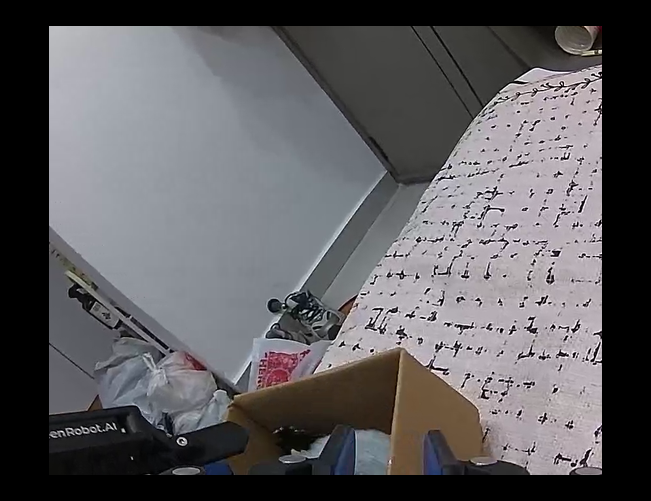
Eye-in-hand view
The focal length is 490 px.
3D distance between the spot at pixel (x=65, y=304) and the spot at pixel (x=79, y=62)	1412 millimetres.
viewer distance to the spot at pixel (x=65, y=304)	2174 millimetres.
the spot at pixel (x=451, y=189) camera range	520 millimetres.
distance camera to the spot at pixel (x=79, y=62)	1151 millimetres.
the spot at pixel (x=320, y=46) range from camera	1468 millimetres.
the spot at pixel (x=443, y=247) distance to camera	445 millimetres.
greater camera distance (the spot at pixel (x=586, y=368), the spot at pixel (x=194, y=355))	The spot at pixel (x=194, y=355).
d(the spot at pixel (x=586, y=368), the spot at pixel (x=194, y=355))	1231 millimetres.
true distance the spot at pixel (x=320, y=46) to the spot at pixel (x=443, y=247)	1219 millimetres.
